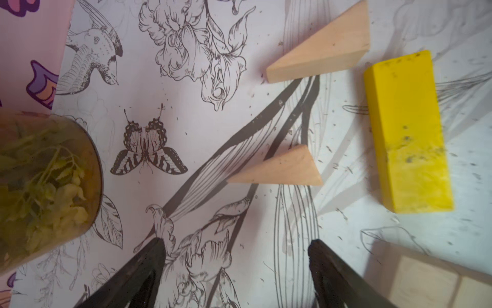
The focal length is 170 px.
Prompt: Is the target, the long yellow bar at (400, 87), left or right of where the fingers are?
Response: Relative to the gripper, the long yellow bar at (400, 87) is on the right.

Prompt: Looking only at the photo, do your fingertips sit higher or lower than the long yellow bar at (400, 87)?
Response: In the photo, the fingertips appear lower than the long yellow bar at (400, 87).

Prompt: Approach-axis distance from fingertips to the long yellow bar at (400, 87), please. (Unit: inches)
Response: The fingertips would draw even with the long yellow bar at (400, 87) after a forward move of 1.9in.

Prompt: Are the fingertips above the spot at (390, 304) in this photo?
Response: Yes.

